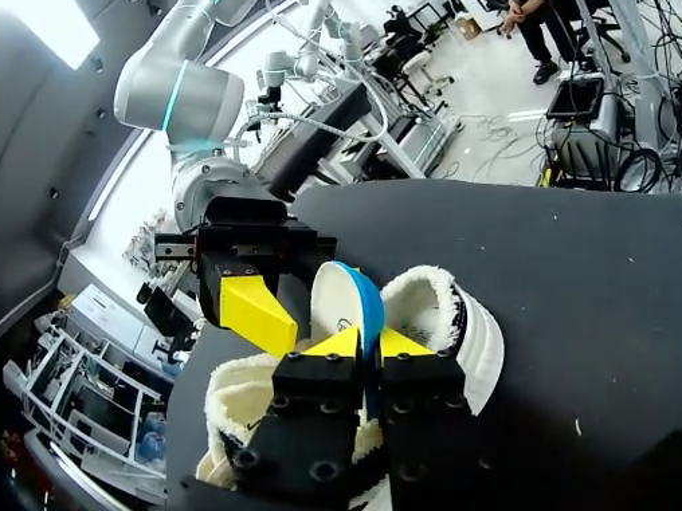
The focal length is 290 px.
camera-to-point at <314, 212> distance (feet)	1.5
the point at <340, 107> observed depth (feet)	3.8
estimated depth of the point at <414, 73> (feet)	7.7
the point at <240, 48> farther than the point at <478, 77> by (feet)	5.5
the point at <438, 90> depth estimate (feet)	7.9
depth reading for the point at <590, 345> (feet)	0.3
